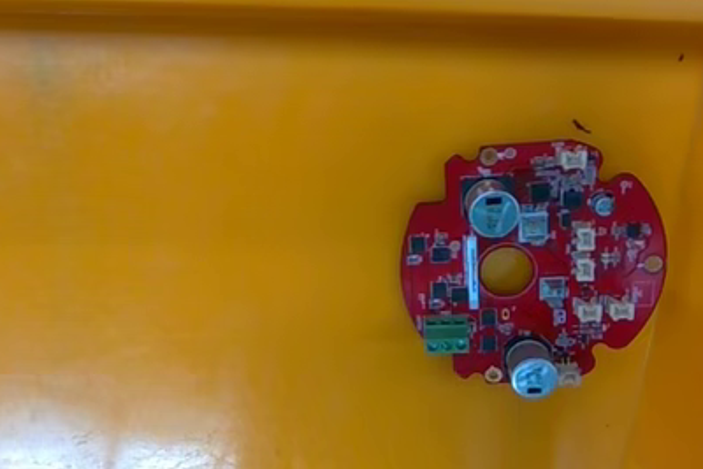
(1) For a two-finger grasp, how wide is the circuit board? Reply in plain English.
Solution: About 0.091 meters, judging by the image.
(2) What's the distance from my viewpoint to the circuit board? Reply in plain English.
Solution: It's about 0.237 meters away.
